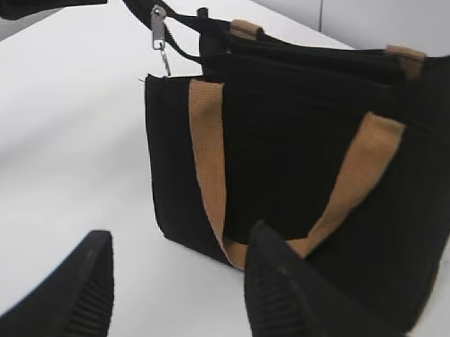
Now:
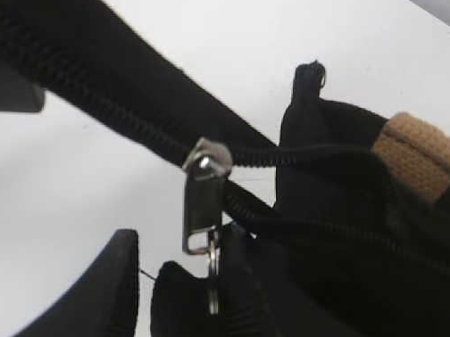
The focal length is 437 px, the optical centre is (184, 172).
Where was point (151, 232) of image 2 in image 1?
[136, 161]
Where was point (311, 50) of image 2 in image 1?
hidden
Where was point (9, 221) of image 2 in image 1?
[52, 172]
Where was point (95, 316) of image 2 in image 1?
on the gripper
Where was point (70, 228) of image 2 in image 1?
[90, 168]
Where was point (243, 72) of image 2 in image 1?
hidden
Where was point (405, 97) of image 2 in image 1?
hidden
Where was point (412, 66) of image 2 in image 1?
hidden
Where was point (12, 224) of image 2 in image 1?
[54, 173]
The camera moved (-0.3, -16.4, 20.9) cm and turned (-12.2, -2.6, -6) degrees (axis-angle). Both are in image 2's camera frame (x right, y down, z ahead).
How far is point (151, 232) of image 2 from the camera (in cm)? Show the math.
In image 1: (136, 161)
Lens distortion: small
Corrected for the turn = (136, 161) rotated by (12.2, 2.6, 6) degrees = (161, 62)
Parallax in y = 62 - 232 = -170 px
Pixels from centre = 62 - 172 = -110 px
Depth = (focal length * move down - pixels from centre * move ahead) / parallax = (437 * (-16.4) - (-110) * 20.9) / (-170) = (-7166.8 - (-2299)) / (-170) = -4867.8 / (-170) = 28.6 cm
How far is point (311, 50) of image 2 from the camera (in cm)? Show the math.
In image 1: hidden, so can't triangulate
Depth: about 38.9 cm
